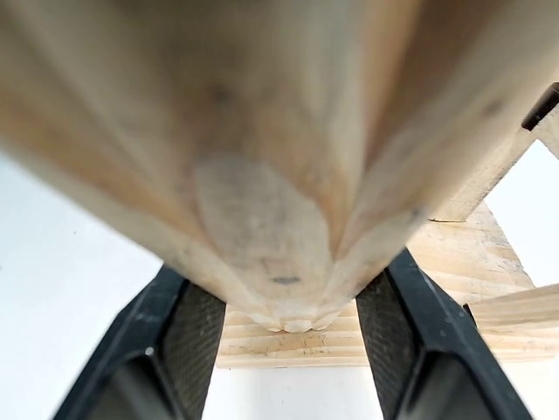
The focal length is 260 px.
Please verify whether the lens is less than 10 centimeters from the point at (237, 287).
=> yes
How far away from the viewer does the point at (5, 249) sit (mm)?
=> It's 206 millimeters away.
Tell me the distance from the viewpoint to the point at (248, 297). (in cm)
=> The point at (248, 297) sits about 7.5 centimeters away.
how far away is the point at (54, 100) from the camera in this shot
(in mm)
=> 35 millimeters or so.
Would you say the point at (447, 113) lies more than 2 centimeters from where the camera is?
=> yes
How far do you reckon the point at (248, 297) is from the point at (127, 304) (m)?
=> That's roughly 0.030 meters.
